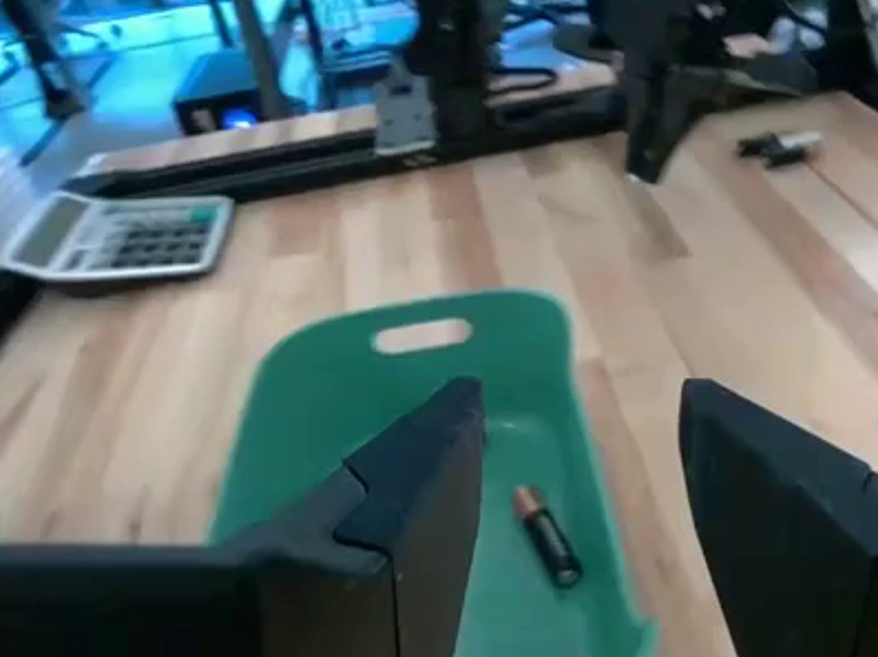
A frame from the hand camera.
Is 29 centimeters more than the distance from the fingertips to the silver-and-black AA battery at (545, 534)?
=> yes
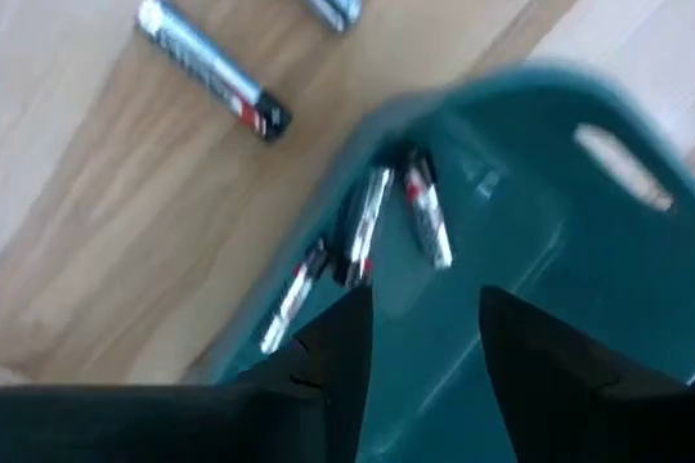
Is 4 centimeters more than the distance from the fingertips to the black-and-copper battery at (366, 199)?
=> no
